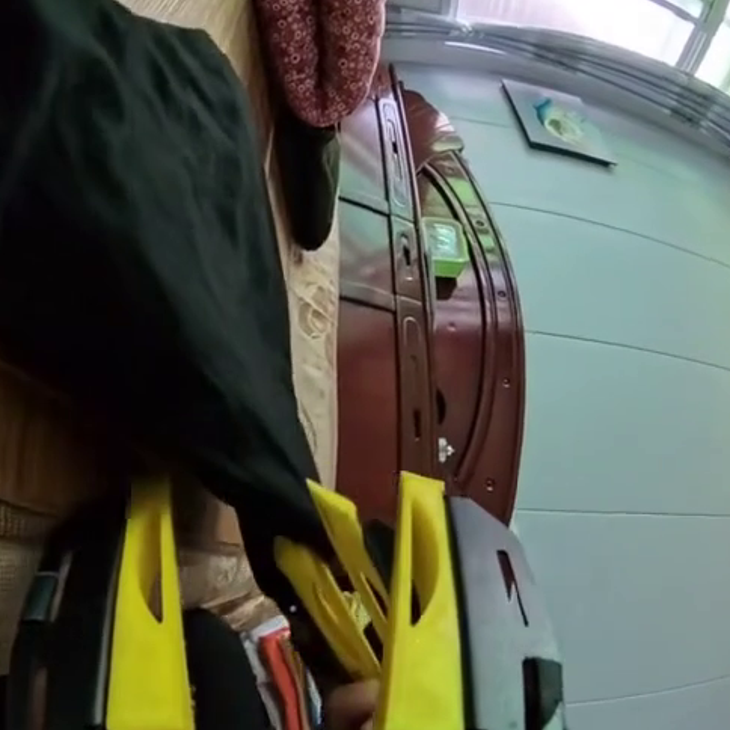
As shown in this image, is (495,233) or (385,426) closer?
(385,426)

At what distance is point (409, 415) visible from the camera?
1125 mm

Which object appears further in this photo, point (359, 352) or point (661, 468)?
point (661, 468)

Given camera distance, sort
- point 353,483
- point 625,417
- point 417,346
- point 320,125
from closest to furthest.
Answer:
point 320,125 → point 353,483 → point 417,346 → point 625,417

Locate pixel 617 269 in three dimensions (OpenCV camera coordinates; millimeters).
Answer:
(1105, -469, 1753)

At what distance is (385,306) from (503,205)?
3.241 feet

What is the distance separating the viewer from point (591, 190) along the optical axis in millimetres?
1958

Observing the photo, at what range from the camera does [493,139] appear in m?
2.059

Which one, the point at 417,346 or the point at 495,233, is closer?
the point at 417,346

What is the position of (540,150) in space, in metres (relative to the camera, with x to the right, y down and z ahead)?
(0.916, -1.130, 2.054)

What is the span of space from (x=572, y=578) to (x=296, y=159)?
139.1cm

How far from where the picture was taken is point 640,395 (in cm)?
150.3

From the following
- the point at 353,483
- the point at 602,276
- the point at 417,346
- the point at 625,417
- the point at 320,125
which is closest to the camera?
the point at 320,125

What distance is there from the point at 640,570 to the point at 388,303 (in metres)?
1.228

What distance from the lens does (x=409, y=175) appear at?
157.7cm

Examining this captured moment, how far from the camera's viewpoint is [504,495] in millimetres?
1242

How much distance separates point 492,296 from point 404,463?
778 millimetres

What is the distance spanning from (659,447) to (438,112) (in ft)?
5.789

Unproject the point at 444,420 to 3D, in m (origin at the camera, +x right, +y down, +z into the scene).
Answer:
(0.244, 0.159, 1.307)

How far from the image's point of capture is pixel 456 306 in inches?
58.99

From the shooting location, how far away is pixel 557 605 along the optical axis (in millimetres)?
1168

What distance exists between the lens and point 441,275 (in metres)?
1.507

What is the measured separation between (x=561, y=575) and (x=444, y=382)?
0.730 metres
